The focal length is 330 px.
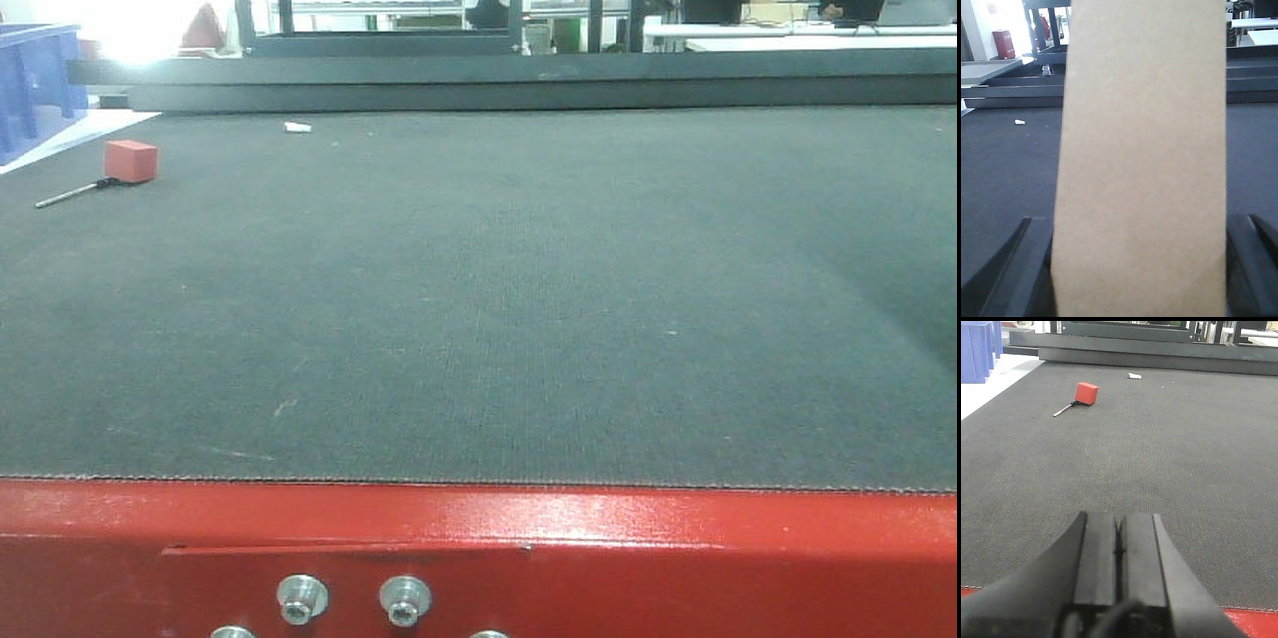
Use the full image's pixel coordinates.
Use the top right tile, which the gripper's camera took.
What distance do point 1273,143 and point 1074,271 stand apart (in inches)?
31.54

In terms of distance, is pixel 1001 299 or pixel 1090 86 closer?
pixel 1001 299

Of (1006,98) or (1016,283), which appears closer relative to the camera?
(1016,283)

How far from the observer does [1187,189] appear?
0.290ft

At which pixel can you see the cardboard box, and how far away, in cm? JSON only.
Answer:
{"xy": [1142, 131], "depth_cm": 9.1}

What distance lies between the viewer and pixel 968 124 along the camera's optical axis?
1117mm

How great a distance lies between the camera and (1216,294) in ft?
0.288

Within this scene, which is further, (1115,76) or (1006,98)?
(1006,98)

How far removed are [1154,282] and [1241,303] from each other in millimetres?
22

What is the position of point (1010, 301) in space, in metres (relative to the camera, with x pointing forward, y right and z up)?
(0.072, -0.023, -0.030)

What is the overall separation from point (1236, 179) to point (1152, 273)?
0.632m

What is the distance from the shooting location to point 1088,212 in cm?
9.1

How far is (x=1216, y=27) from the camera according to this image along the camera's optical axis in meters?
0.093

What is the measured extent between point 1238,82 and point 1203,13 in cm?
101.0

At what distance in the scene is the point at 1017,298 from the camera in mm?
73

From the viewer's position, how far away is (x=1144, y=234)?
8.9 cm

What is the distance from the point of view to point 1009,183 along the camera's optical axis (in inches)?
29.64

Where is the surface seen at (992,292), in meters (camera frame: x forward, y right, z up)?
(0.075, -0.027, -0.029)
